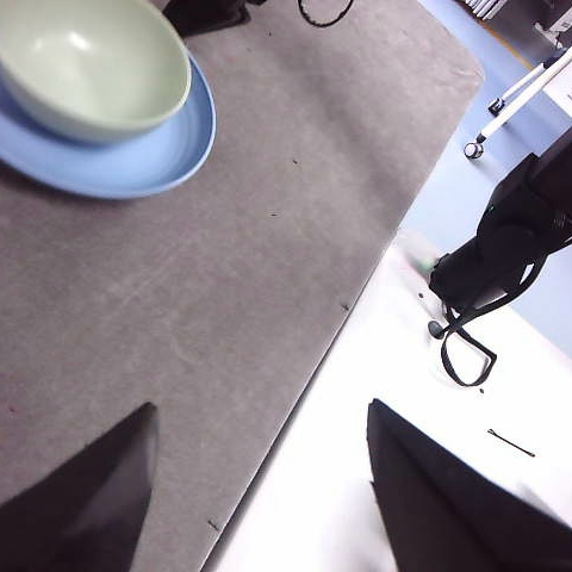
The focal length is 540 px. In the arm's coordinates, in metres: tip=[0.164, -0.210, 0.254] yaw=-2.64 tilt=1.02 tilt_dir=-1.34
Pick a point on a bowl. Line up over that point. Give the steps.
Bowl: at (97, 68)
Spot straight below the gripper: (94, 564)
Offset right in the image ≈ -0.068 m
Offset up in the image ≈ 0.371 m
Image right, in the arm's axes = (cos(yaw), sin(yaw)) = (cos(-2.64), sin(-2.64)) = (-0.877, -0.481)
Image up, in the arm's axes = (-sin(yaw), cos(yaw)) = (0.481, -0.877)
Move = offset right × image right + offset up × image up = -0.068 × (-0.877, -0.481) + 0.371 × (0.481, -0.877) = (0.238, -0.293) m
New position = tip + move = (0.164, -0.210) + (0.238, -0.293) = (0.402, -0.503) m
Length of the move = √(0.238² + (-0.293)²) = 0.377 m
Lined up before the move (within 0.02 m)? 0.377 ≥ 0.02, so no
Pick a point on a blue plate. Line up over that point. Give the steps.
Blue plate: at (144, 166)
Spot straight below the gripper: (94, 564)
Offset right in the image ≈ -0.014 m (as if seen from straight overhead; perspective puts the point's pixel right of the landing spot)
Offset up in the image ≈ 0.291 m
Image right, in the arm's axes = (cos(yaw), sin(yaw)) = (cos(-2.64), sin(-2.64)) = (-0.877, -0.481)
Image up, in the arm's axes = (-sin(yaw), cos(yaw)) = (0.481, -0.877)
Move = offset right × image right + offset up × image up = -0.014 × (-0.877, -0.481) + 0.291 × (0.481, -0.877) = (0.152, -0.248) m
New position = tip + move = (0.164, -0.210) + (0.152, -0.248) = (0.316, -0.458) m
Length of the move = √(0.152² + (-0.248)²) = 0.291 m
Lined up before the move (within 0.02 m)? 0.291 ≥ 0.02, so no
